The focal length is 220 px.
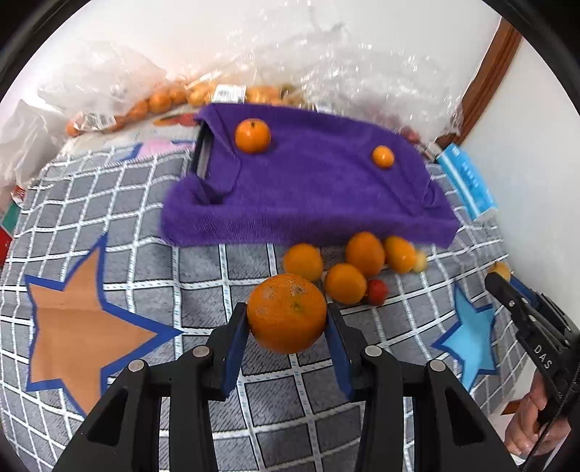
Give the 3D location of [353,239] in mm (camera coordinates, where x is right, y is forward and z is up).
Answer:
(59, 191, 11)

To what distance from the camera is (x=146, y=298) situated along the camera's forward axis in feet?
0.476

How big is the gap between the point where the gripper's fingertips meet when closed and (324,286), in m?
0.060

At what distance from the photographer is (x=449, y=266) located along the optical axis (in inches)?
9.36

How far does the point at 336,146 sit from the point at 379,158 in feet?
0.216

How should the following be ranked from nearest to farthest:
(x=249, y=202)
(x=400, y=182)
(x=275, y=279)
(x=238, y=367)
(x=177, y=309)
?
(x=238, y=367), (x=275, y=279), (x=177, y=309), (x=249, y=202), (x=400, y=182)

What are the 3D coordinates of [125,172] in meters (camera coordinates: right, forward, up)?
(-0.189, 0.201, 0.094)

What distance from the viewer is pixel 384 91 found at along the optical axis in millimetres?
272

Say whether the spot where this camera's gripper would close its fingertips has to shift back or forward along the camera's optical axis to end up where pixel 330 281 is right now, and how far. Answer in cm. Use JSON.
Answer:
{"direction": "forward", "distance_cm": 4.4}

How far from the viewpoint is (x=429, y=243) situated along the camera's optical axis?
0.245 metres

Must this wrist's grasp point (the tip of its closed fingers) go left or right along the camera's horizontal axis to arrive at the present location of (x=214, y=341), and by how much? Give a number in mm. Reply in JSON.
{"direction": "left", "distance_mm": 29}

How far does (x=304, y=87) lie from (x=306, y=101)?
0.029m

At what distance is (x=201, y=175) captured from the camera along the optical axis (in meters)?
0.205

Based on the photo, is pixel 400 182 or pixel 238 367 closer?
pixel 238 367

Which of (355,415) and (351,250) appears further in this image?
(351,250)

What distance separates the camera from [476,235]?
285 mm

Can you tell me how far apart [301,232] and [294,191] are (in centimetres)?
6.4

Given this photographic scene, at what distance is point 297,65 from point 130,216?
1.142 feet

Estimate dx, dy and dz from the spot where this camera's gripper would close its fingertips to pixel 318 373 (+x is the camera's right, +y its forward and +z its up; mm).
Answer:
(24, 18, -56)

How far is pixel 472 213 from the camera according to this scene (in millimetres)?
307

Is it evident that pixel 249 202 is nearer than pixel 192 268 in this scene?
No

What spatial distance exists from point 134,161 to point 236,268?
193 millimetres

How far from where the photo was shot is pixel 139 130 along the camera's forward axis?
0.242 meters

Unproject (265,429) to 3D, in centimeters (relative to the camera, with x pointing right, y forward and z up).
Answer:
(-1.4, 11.7, -12.1)

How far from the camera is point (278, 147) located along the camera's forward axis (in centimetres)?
26.7

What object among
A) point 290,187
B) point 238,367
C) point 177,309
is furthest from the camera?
point 290,187

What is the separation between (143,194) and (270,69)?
0.290 meters
